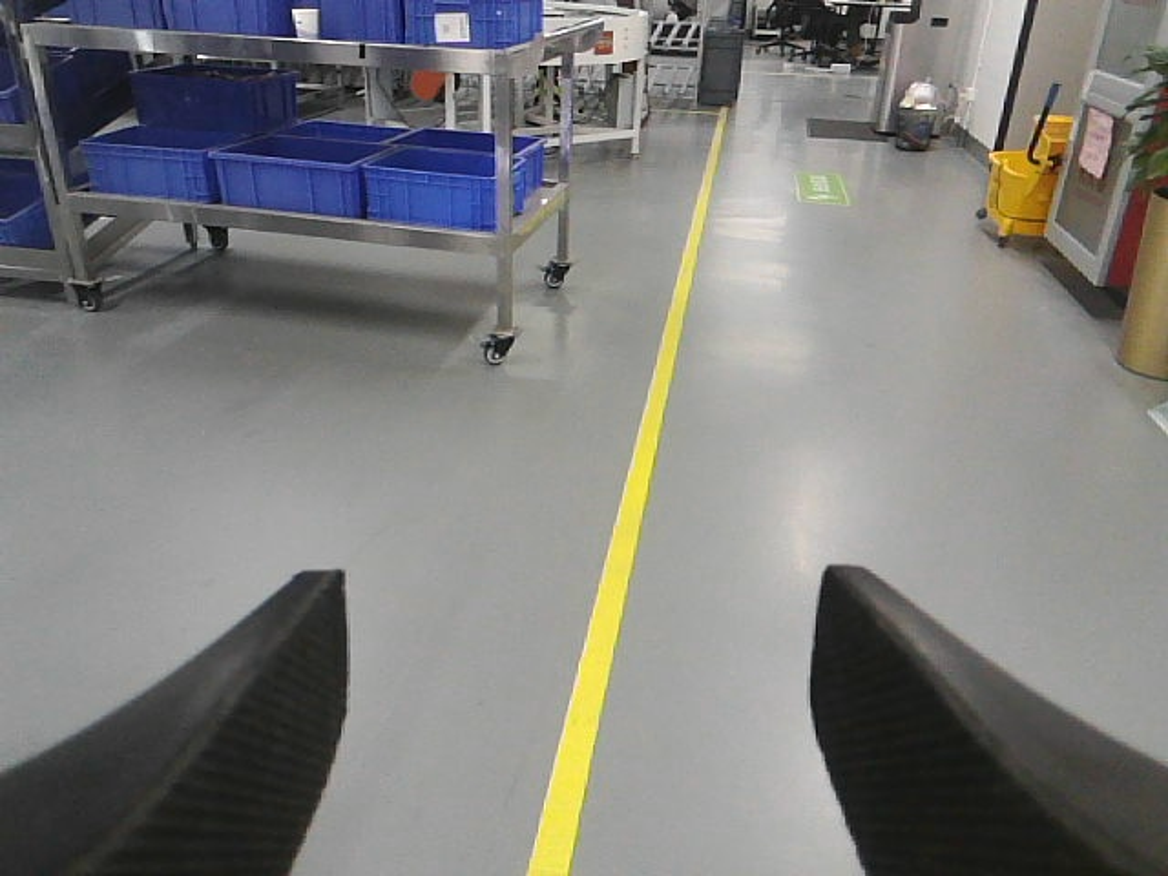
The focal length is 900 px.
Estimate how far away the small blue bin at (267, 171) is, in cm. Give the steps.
Real size ~ 39.3 cm
Edges: (216, 167), (362, 180)
Size in pixels = sqrt((362 - 216)**2 + (180 - 167)**2) = 147 px
Depth = focal length * real size / size in pixels = 900 * 39.3 / 147 = 240.6 cm
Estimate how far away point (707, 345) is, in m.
3.005
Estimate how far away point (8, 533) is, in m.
1.635
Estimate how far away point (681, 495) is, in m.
2.166
